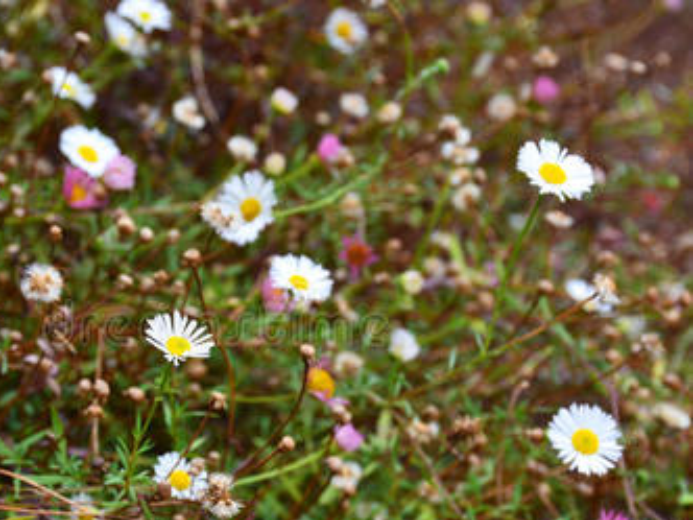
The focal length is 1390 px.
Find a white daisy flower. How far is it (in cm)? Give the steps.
Position in the image: (585, 439)
Endpoints: (556, 414), (616, 462)
Apparent size = sqrt((616 - 556)^2 + (462 - 414)^2) = 77 px
True size: about 2.0 cm
Depth = focal length * true size / apparent size = 1390 * 2.0 / 77 = 36.1 cm
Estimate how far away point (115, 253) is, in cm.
42.1
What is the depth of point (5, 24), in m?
0.478
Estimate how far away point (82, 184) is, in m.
0.408
